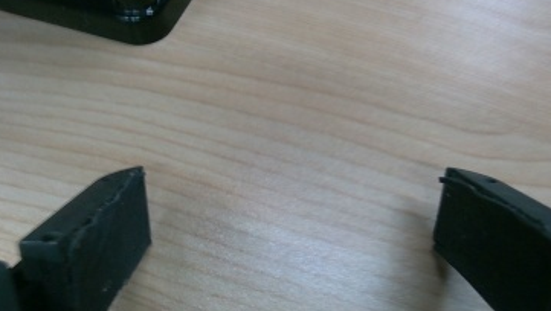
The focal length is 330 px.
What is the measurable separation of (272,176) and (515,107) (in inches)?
3.77

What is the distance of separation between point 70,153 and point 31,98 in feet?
0.104

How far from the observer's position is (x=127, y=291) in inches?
3.53

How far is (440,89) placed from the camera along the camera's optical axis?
0.426ft

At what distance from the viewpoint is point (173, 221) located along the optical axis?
0.100 m

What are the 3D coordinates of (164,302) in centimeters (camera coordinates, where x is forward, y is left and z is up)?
(8.9, 3.1, -4.0)

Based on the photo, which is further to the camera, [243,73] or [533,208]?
[243,73]

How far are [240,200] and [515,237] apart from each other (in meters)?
0.069

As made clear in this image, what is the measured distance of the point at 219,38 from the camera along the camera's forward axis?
13.8 cm

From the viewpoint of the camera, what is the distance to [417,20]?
14.8 cm

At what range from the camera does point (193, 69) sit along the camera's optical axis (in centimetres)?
13.0

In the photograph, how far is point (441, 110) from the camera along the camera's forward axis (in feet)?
0.410

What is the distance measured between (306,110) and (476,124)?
0.204 feet

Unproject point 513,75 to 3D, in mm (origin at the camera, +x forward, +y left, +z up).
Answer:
(135, -94, 32)

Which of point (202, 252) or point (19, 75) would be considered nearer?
point (202, 252)

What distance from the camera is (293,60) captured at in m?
0.134

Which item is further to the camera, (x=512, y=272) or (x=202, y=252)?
(x=202, y=252)

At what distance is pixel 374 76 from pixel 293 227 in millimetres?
69

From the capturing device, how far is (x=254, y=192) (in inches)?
4.17

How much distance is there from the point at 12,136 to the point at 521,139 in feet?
0.588

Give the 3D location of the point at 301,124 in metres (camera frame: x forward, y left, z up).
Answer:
(0.119, -0.009, 0.011)

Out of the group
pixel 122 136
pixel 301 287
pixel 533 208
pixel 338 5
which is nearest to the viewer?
pixel 533 208

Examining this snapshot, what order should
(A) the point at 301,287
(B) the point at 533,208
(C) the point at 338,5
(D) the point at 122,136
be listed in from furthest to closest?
(C) the point at 338,5, (D) the point at 122,136, (A) the point at 301,287, (B) the point at 533,208
